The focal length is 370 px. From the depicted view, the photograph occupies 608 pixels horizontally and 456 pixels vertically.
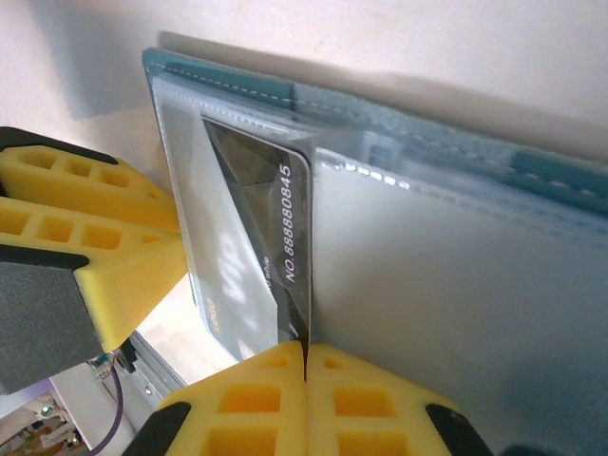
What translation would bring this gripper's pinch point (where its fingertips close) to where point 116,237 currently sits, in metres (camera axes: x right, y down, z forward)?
(-0.059, -0.031, 0.020)

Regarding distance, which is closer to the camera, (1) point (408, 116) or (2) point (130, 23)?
(1) point (408, 116)

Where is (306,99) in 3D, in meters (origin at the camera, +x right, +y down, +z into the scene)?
(0.001, -0.026, 0.075)

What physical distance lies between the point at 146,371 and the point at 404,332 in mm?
334

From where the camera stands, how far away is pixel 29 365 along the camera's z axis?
0.356ft

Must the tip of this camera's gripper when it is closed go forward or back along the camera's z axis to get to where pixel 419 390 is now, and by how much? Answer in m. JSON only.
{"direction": "back", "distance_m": 0.026}

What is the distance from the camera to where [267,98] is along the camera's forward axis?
0.266ft

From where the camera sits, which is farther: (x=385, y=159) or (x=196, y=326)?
(x=196, y=326)

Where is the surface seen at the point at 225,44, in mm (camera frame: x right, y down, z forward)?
(-18, -44, 88)

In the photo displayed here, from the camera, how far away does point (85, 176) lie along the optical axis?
13.7 centimetres

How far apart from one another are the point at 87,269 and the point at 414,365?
0.084m

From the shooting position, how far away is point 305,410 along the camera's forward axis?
0.203 ft

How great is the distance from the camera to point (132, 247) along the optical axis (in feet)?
0.367

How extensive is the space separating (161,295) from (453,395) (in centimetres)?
9.4

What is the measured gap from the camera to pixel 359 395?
7.1 cm

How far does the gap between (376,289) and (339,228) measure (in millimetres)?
14

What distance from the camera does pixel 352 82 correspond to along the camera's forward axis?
0.223 ft

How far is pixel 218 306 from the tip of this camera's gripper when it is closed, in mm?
41

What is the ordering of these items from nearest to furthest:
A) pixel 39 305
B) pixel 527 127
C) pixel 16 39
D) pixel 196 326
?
pixel 527 127
pixel 39 305
pixel 196 326
pixel 16 39

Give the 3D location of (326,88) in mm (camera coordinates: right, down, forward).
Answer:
(5, -27, 72)

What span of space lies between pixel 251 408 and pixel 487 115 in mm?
66

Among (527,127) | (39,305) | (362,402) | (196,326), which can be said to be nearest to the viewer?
(527,127)

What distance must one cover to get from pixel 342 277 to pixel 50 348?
3.57 inches

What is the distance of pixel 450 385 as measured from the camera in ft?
0.230

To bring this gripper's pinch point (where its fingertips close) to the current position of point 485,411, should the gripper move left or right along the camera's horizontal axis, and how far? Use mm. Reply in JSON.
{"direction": "right", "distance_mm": 32}

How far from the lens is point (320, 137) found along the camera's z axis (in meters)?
0.067

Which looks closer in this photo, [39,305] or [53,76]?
[39,305]
